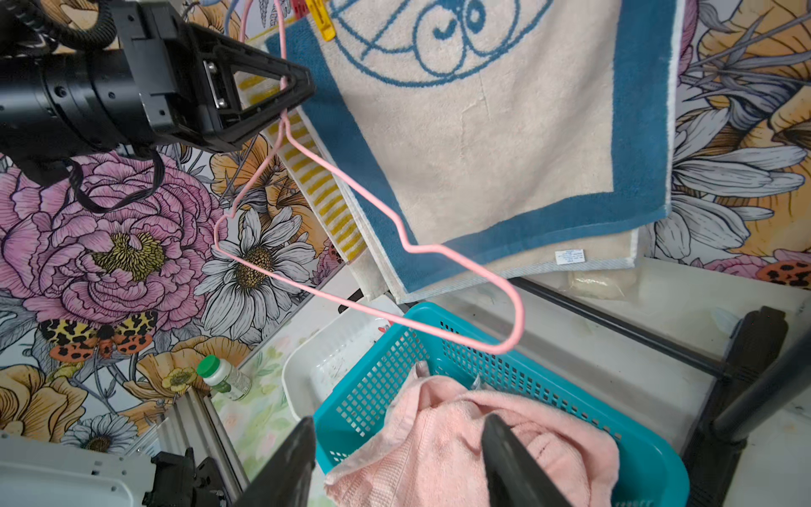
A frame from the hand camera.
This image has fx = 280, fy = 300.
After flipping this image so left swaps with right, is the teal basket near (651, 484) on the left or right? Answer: left
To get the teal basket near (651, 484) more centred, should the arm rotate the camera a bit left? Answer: no
